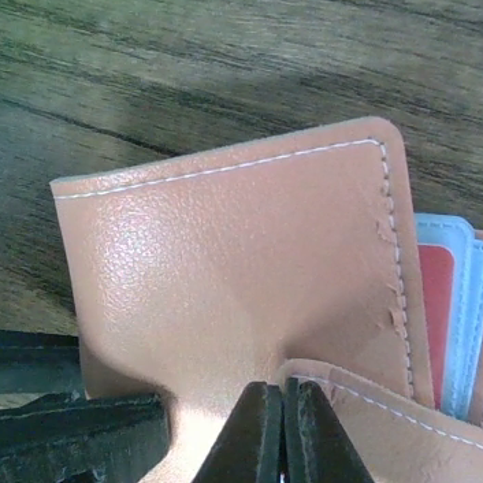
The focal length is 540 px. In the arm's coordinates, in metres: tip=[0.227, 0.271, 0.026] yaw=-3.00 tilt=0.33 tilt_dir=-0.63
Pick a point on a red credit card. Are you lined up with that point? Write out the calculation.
Red credit card: pixel (435, 257)
Where the gripper would land: (304, 366)
Gap right in the picture ~ 0.025 m
Gap up in the picture ~ 0.029 m
Picture right, in the arm's axes = (cos(yaw), sin(yaw)) = (cos(-3.00), sin(-3.00)) = (-0.990, -0.141)
Picture up, in the arm's axes = (-sin(yaw), cos(yaw)) = (0.141, -0.990)
Move = gap right * picture right + gap up * picture up = 0.025 * (-0.990, -0.141) + 0.029 * (0.141, -0.990) = (-0.021, -0.032) m
Goal = tip + move = (0.227, 0.271) + (-0.021, -0.032) = (0.206, 0.239) m
Length of the move = sqrt((-0.021)**2 + (-0.032)**2) = 0.038 m
Lined up (within 0.02 m)? 0.038 >= 0.02, so no
